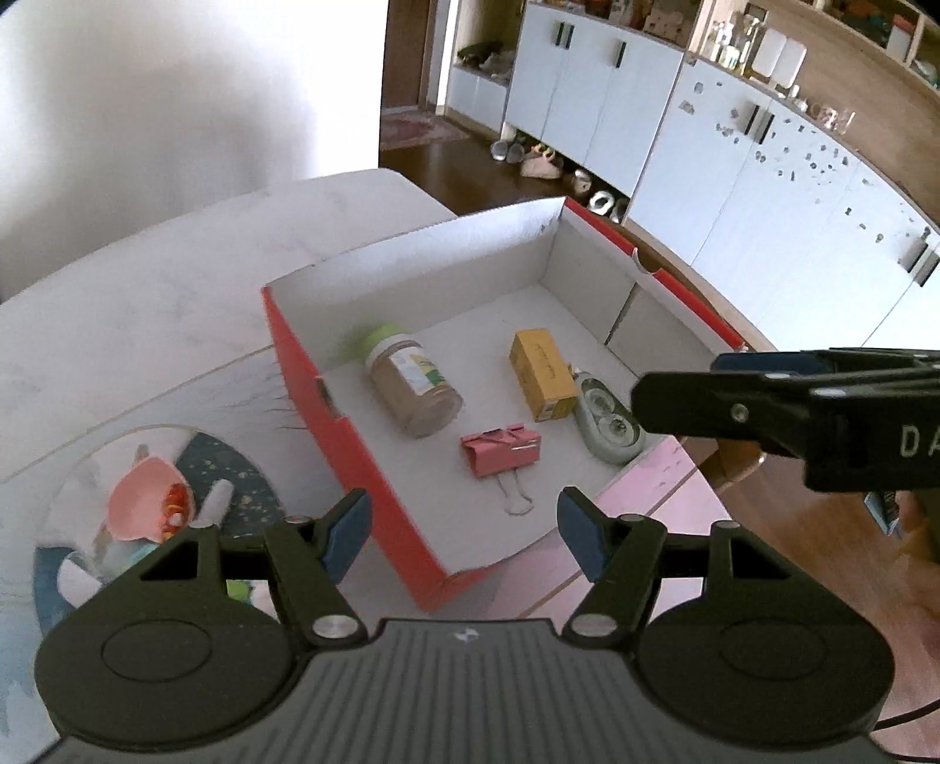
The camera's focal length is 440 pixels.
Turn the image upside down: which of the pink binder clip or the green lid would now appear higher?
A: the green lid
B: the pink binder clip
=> B: the pink binder clip
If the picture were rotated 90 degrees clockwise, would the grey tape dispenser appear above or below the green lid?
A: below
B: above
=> A: below
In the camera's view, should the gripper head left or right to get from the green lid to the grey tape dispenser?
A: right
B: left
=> A: right
